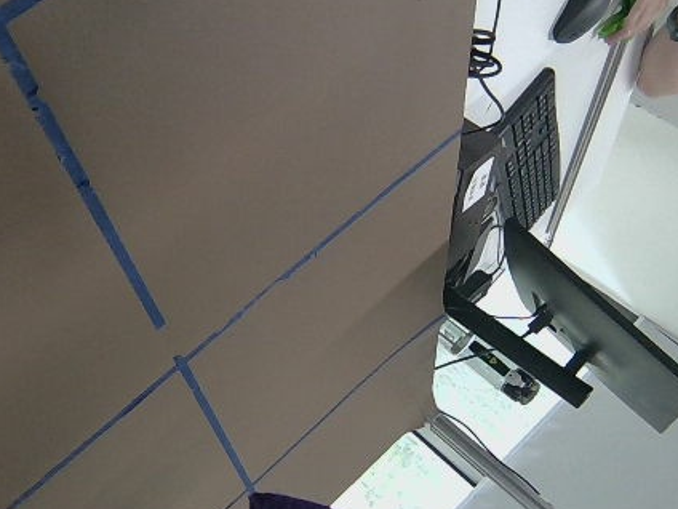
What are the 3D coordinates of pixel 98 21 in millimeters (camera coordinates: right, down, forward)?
(-135, -131, 417)

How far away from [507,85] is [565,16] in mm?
119

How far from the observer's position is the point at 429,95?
74.8 centimetres

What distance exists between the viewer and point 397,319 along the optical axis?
3.491 ft

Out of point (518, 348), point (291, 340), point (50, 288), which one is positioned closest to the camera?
point (50, 288)

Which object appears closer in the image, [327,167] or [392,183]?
[327,167]

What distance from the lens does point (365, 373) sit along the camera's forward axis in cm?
110.4

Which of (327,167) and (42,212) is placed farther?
(327,167)

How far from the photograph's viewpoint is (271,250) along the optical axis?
2.289ft

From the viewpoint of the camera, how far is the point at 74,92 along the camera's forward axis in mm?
431

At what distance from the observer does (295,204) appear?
682 millimetres

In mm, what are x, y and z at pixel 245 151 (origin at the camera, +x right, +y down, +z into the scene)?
(-73, -80, 583)

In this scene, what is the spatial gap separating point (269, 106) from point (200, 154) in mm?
68

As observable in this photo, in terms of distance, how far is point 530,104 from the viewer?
3.828 ft

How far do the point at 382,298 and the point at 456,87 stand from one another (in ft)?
1.004

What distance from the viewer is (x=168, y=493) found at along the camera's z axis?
2.779ft

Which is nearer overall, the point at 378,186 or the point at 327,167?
the point at 327,167

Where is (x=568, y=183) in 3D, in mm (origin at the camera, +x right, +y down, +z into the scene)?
(455, -140, 1541)

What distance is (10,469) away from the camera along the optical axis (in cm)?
59.2

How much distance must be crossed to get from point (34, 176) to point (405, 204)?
19.15 inches

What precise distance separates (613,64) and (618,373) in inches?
20.84

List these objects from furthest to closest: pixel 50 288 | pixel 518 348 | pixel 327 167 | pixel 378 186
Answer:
pixel 518 348 > pixel 378 186 > pixel 327 167 > pixel 50 288

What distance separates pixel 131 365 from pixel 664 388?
0.745 metres
